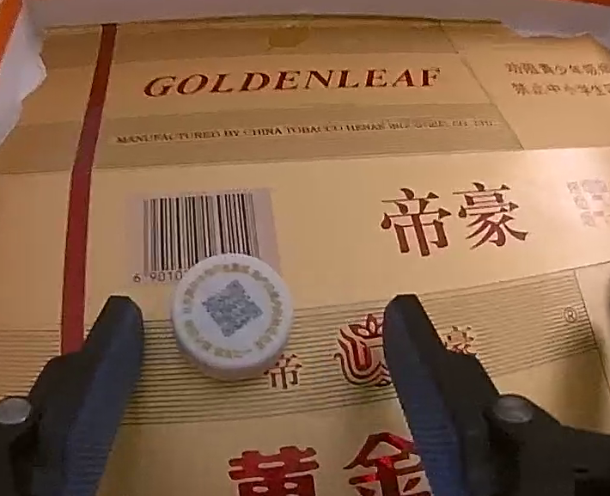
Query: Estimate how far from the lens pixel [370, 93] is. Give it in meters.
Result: ~0.187 m
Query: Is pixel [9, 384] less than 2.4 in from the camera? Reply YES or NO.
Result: NO
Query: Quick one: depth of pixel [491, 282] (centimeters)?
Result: ~14.9 cm
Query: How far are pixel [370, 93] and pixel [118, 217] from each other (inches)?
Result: ~4.0 in
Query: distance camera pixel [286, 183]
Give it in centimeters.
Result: ~15.6 cm
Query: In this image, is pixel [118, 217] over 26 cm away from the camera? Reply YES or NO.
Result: NO
